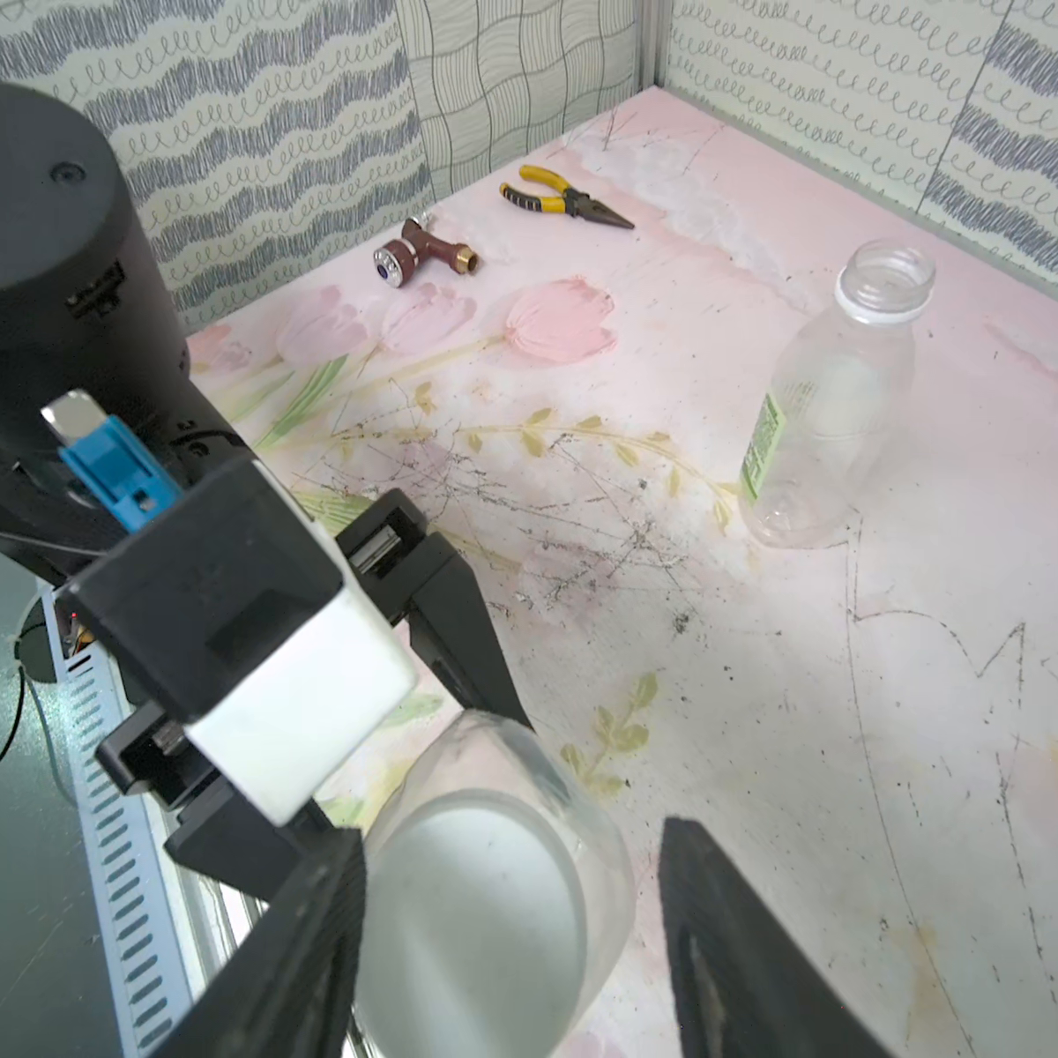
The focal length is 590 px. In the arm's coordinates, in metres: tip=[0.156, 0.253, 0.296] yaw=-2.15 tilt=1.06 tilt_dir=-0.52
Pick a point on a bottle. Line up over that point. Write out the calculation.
Bottle: at (846, 361)
Where the gripper would land: (512, 857)
Offset right in the image: about 0.158 m
Offset up in the image: about 0.219 m
Image right, in the arm's axes = (cos(yaw), sin(yaw)) = (cos(-2.15), sin(-2.15)) = (-0.547, -0.837)
Image up, in the arm's axes = (-sin(yaw), cos(yaw)) = (0.837, -0.547)
Move = offset right * image right + offset up * image up = 0.158 * (-0.547, -0.837) + 0.219 * (0.837, -0.547) = (0.097, -0.252) m
Goal = tip + move = (0.156, 0.253) + (0.097, -0.252) = (0.253, 0.001) m
Distance to move = sqrt(0.097^2 + (-0.252)^2) = 0.270 m
Lined up before moving (within 0.02 m)? 0.270 >= 0.02, so no
